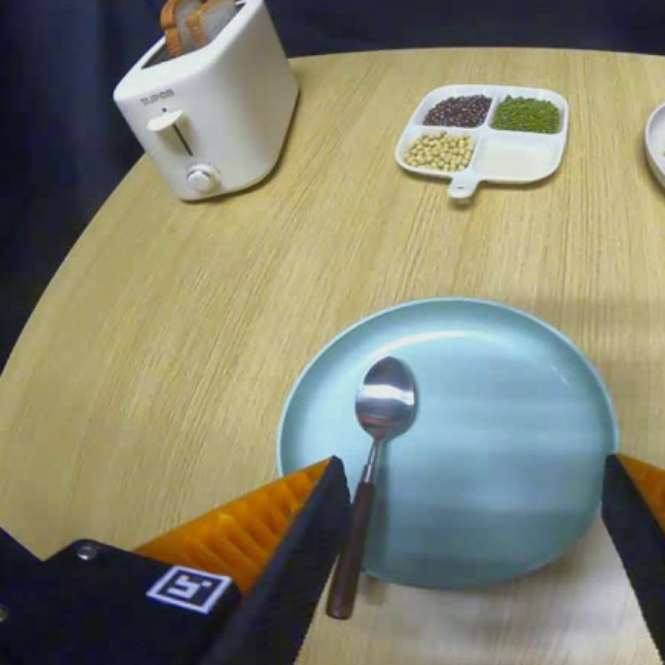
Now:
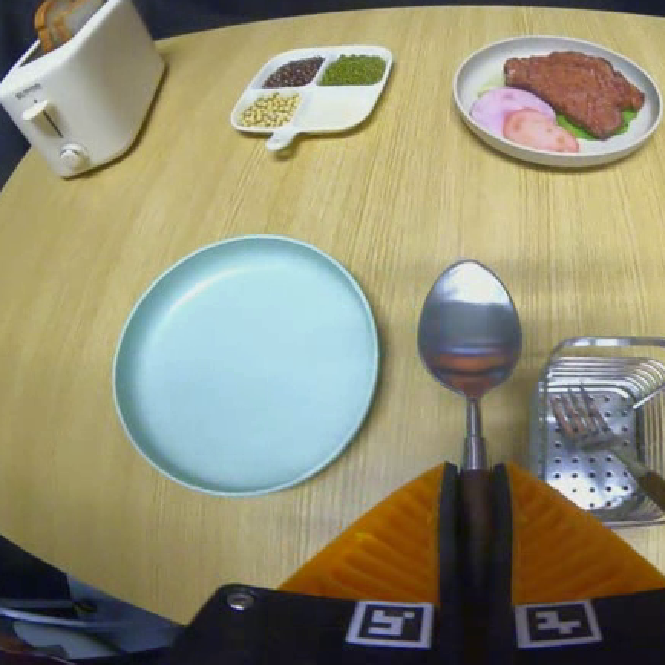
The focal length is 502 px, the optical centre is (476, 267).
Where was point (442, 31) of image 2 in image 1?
[605, 78]
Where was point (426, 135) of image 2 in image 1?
[619, 195]
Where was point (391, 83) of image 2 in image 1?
[571, 133]
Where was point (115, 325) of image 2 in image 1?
[268, 383]
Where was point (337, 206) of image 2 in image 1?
[534, 267]
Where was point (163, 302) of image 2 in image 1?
[339, 363]
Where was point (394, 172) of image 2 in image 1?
[595, 231]
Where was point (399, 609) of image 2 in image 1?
on the gripper
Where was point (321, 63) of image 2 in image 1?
[487, 103]
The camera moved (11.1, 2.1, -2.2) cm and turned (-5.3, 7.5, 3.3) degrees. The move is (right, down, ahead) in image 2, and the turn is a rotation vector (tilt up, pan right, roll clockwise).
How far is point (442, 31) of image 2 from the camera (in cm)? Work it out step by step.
Match in image 1: (605, 78)
Lens distortion: too large to triangulate
Depth ≈ 56.5 cm
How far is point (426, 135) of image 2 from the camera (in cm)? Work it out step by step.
Match in image 1: (619, 195)
Lens distortion: too large to triangulate
Depth ≈ 44.9 cm
